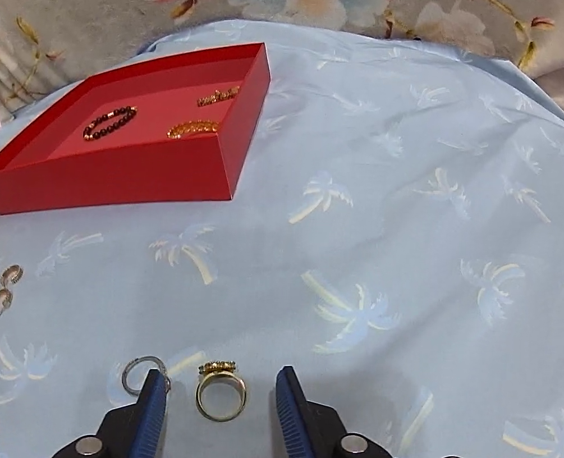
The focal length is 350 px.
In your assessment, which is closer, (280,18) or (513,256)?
(513,256)

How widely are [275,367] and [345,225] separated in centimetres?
9.8

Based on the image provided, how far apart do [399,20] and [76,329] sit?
54.4 cm

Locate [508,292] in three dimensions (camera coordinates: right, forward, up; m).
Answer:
(0.124, 0.157, -0.027)

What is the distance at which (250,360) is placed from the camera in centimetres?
13.7

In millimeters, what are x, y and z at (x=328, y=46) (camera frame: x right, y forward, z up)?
(68, 404, 236)

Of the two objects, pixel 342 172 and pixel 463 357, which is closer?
pixel 463 357

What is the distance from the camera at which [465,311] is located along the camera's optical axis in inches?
5.87

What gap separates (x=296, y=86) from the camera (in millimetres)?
375

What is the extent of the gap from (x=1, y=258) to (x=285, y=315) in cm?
22.1

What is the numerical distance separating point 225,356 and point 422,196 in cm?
16.2

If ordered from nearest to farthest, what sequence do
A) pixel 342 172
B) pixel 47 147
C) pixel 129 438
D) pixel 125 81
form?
pixel 129 438
pixel 342 172
pixel 47 147
pixel 125 81

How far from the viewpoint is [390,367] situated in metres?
0.13

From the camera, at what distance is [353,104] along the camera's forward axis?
1.127 ft

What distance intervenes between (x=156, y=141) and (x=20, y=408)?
17.0cm

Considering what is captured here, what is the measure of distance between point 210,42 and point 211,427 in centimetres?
48.7

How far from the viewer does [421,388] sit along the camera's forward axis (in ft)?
0.40

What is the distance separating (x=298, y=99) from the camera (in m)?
0.35

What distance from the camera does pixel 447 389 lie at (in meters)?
0.12

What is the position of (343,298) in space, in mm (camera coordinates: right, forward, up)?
(29, 160, -32)

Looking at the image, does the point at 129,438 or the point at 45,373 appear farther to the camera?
the point at 45,373

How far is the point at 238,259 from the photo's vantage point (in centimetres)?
18.5

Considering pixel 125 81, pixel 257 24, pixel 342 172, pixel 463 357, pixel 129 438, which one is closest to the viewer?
pixel 129 438
